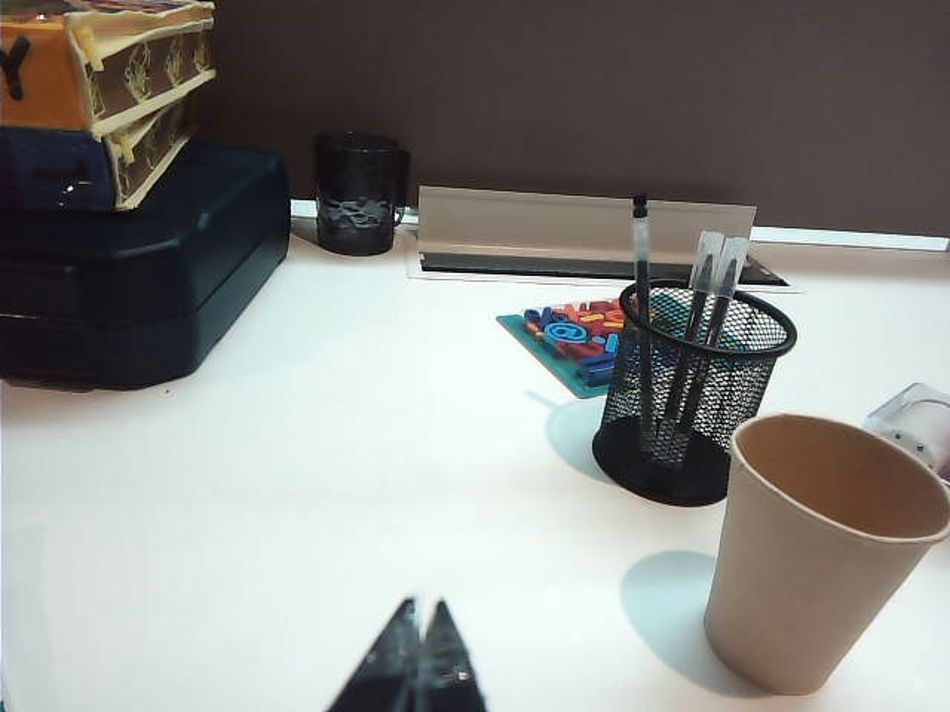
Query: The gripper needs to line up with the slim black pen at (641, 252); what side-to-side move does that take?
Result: 90 mm right
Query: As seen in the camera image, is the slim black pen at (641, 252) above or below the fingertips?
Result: above
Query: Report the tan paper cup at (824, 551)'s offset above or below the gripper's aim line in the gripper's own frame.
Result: 87 mm down
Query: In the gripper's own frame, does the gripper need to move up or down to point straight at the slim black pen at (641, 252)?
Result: down
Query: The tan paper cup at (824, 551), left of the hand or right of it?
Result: right
